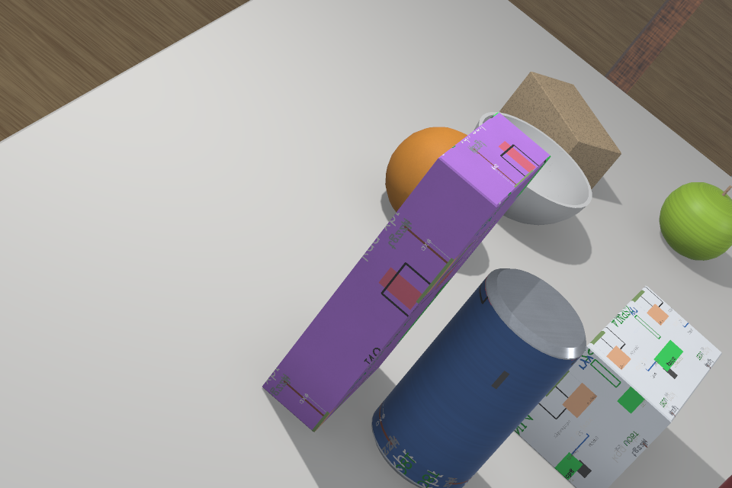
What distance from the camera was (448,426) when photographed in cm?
88.1

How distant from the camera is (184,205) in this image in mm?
985

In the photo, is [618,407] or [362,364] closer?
[362,364]

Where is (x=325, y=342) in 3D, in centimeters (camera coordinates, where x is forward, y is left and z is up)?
(87.0, 2.1, -5.3)

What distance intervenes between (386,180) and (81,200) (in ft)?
0.841

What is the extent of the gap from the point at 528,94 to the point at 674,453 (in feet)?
1.189

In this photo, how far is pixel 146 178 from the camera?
3.228 feet

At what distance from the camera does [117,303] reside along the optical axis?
87.8 centimetres

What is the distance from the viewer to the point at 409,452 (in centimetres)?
89.6

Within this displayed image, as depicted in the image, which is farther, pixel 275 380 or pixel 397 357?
pixel 397 357

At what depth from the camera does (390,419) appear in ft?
2.968

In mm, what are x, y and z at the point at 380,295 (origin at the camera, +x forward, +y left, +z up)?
(849, -8, -27)

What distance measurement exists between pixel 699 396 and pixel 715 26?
3.855 metres

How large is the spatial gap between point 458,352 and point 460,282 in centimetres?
24.2

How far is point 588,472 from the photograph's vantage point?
3.260 feet

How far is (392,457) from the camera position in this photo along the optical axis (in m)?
0.902

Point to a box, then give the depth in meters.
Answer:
(565,122), 1.302 meters

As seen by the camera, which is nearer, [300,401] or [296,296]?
[300,401]
